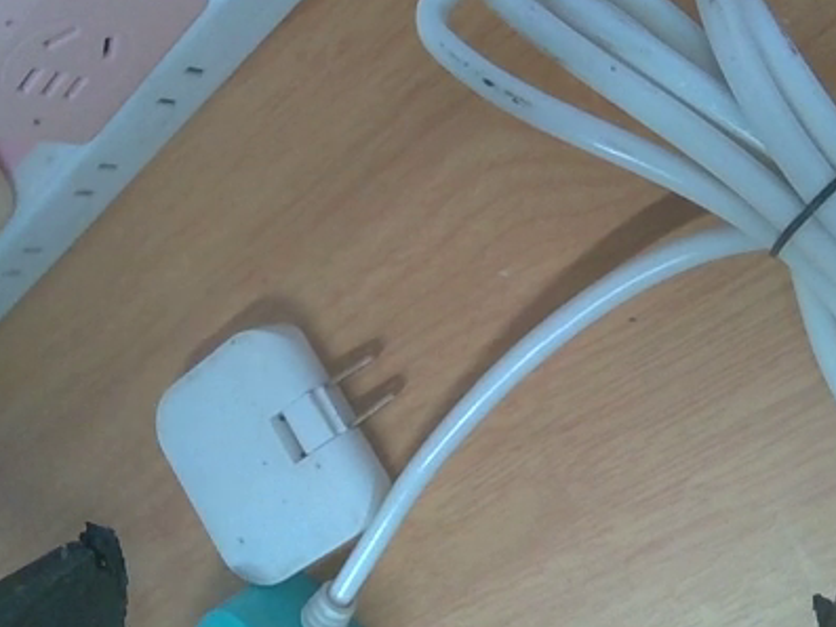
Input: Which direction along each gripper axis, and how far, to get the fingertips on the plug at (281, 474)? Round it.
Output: left 5 cm, then down 7 cm, then forward 11 cm
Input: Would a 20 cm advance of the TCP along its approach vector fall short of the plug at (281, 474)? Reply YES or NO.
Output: NO
